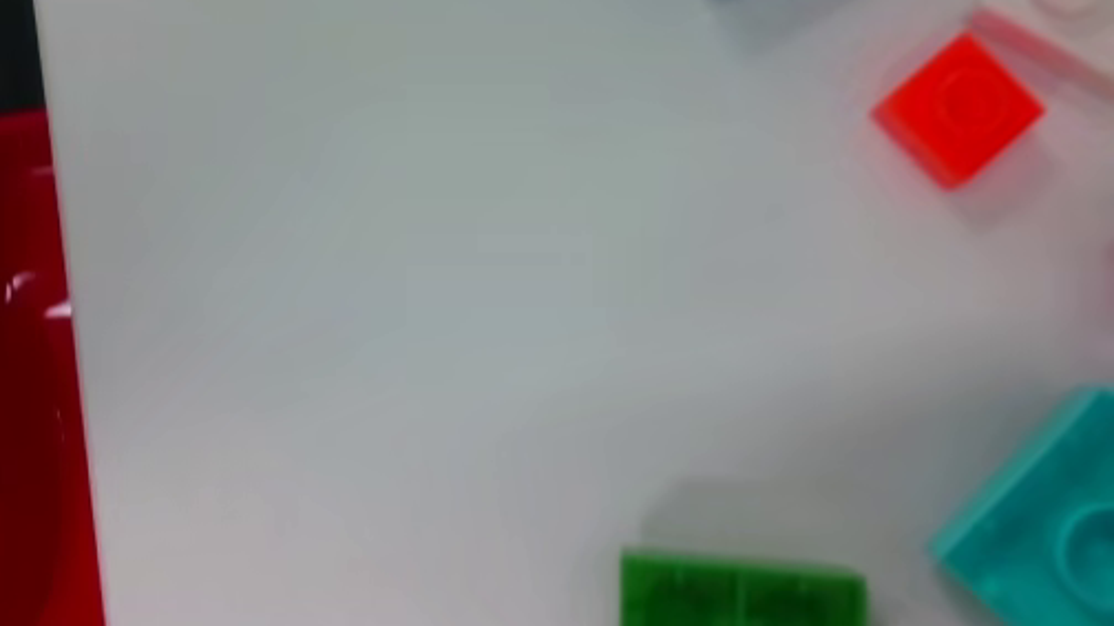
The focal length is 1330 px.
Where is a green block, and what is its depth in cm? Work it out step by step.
Pixel: (695, 607)
Opposite edges: (622, 606), (865, 606)
Size in pixels = 865 - 622 = 243 px
Physical size ≈ 3.1 cm
Depth = focal length · physical size / size in pixels = 1330 · 3.1 / 243 = 17.0 cm
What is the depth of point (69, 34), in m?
0.210
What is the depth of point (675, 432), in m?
0.189
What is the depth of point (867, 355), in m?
0.187
